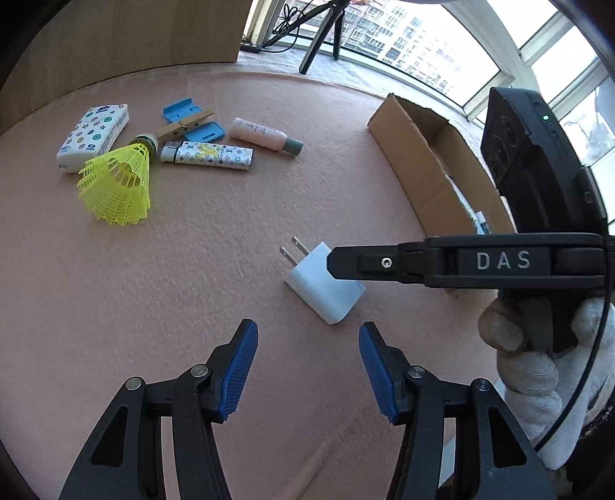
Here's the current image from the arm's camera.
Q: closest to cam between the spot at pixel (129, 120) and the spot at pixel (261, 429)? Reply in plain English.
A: The closer one is the spot at pixel (261, 429).
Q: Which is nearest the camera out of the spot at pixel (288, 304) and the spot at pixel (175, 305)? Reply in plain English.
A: The spot at pixel (175, 305) is in front.
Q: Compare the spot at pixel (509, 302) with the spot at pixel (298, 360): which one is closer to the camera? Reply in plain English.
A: The spot at pixel (509, 302) sits closer.
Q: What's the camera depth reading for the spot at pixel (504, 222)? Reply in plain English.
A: 0.270 m from the camera.
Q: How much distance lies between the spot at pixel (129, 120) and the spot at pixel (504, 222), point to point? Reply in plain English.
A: Best guess: 0.512 m.
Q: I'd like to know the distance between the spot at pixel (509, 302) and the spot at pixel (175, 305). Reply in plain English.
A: I'd say 0.193 m.
